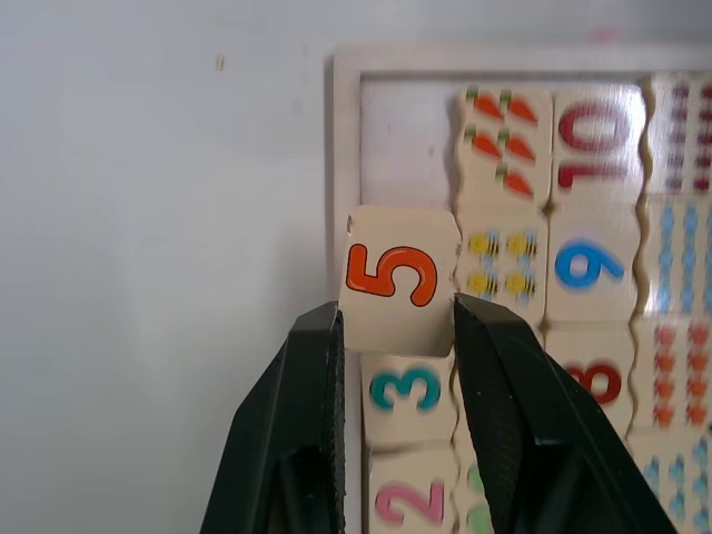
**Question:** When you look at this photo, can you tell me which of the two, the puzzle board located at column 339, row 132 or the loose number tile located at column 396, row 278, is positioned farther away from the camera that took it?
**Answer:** puzzle board

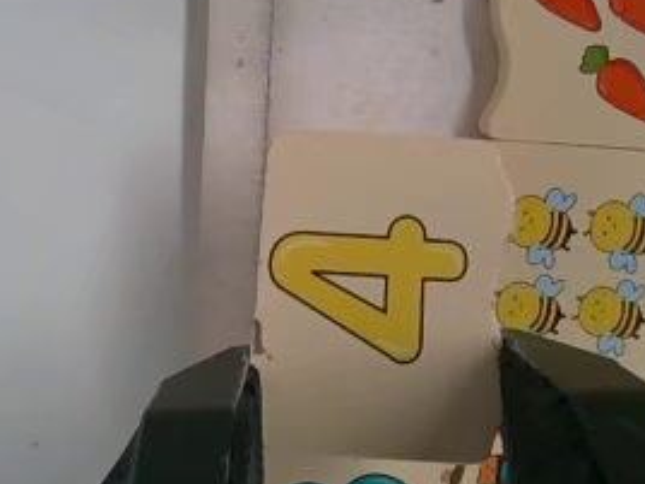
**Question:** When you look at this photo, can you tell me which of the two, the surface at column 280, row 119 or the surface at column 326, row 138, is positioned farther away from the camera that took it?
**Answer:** surface at column 280, row 119

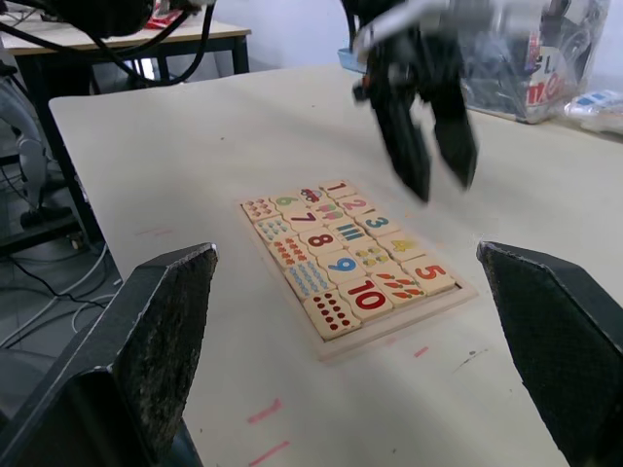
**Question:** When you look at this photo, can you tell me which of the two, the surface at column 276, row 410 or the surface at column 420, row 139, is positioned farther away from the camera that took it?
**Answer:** surface at column 420, row 139

